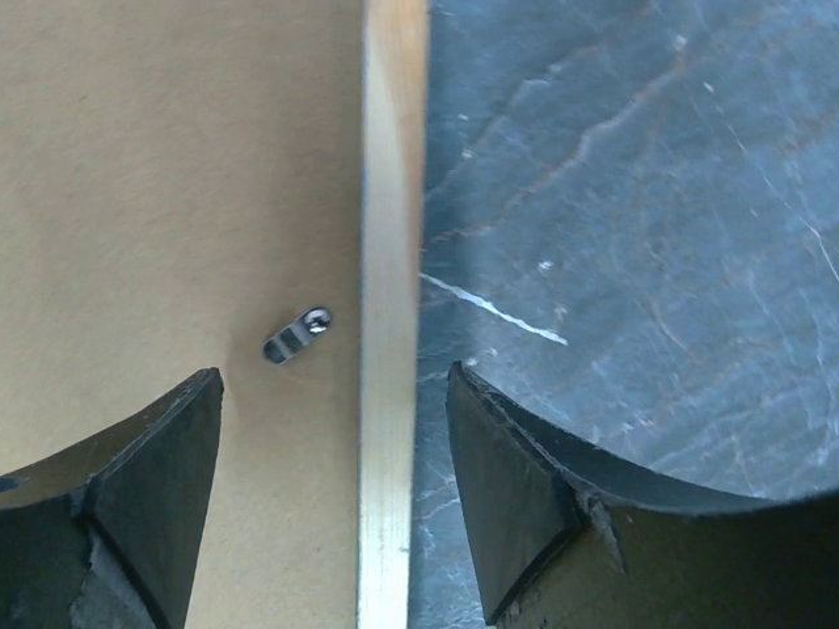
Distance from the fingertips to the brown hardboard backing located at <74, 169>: 9.8 cm.
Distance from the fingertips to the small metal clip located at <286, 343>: 2.4 cm.
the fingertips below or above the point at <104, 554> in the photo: Above.
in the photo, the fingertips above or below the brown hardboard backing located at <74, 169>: Below.
